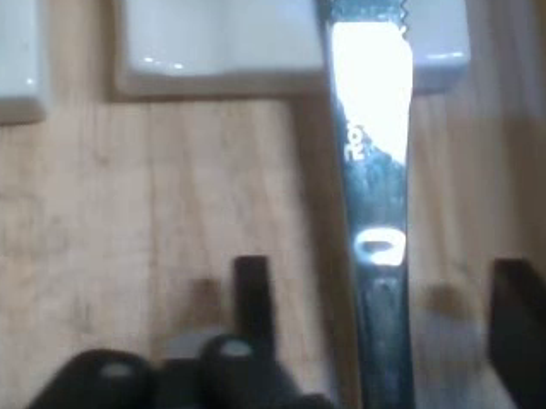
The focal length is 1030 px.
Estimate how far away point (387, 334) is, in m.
0.21
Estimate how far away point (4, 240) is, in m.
0.22
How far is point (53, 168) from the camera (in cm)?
22.5
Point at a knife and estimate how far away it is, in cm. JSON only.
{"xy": [370, 60], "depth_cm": 21.9}
